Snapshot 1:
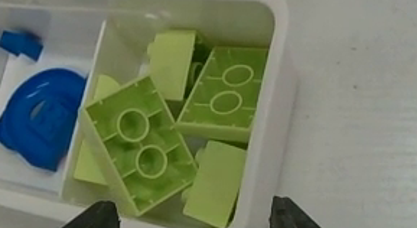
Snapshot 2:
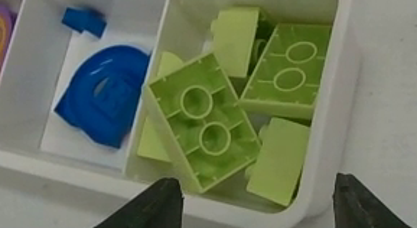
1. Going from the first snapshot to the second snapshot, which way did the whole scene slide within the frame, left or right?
right
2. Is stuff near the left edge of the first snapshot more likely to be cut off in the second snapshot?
no
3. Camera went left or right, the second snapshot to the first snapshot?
right
